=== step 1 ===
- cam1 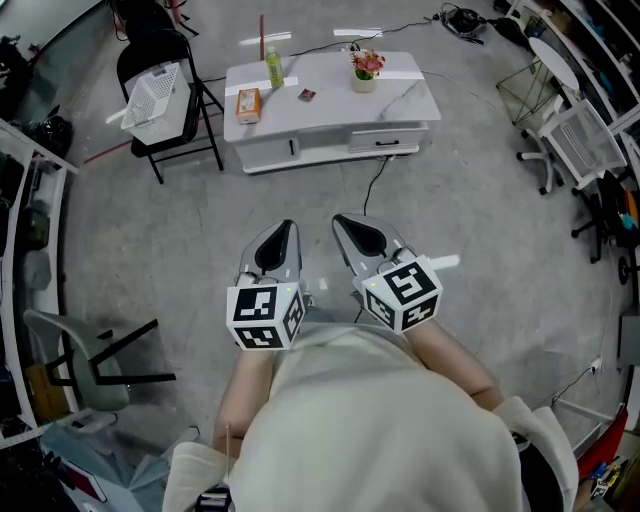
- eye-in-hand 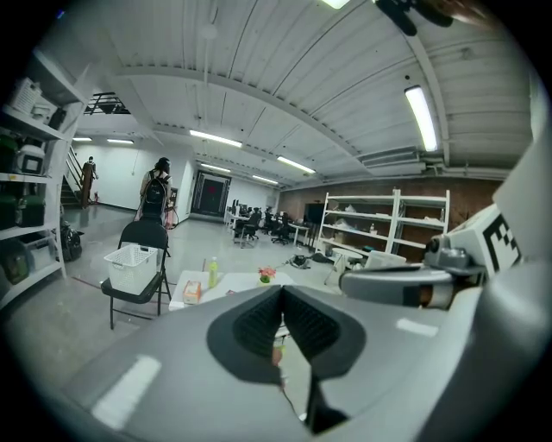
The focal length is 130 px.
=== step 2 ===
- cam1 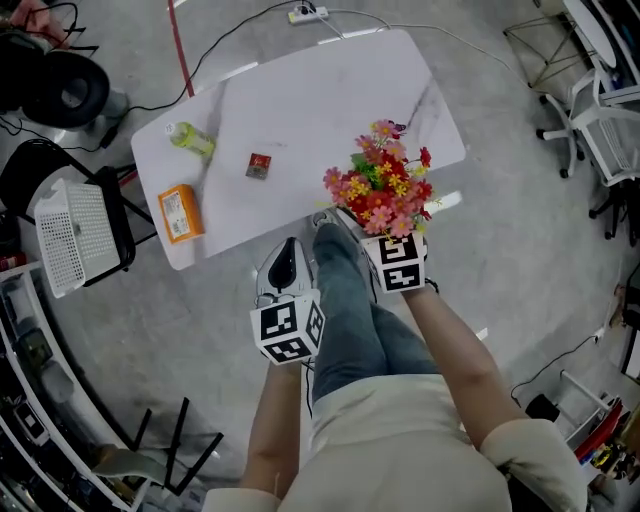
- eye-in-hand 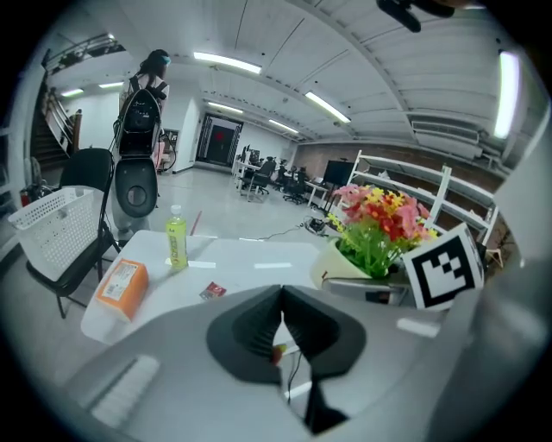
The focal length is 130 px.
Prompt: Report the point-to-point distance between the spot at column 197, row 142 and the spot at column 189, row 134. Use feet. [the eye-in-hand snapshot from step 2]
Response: 3.9 feet

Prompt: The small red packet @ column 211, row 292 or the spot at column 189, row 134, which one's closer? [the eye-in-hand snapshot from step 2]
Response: The small red packet @ column 211, row 292

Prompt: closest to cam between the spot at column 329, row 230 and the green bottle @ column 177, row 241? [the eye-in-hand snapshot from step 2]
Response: The green bottle @ column 177, row 241

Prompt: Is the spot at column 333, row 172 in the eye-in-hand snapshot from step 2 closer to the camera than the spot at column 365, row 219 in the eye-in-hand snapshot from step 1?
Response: No

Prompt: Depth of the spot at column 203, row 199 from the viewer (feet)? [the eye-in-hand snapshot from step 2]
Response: 6.9 feet

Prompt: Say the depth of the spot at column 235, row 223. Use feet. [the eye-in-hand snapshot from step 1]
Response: 12.0 feet

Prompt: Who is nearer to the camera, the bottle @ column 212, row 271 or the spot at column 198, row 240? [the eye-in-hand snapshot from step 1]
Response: The bottle @ column 212, row 271

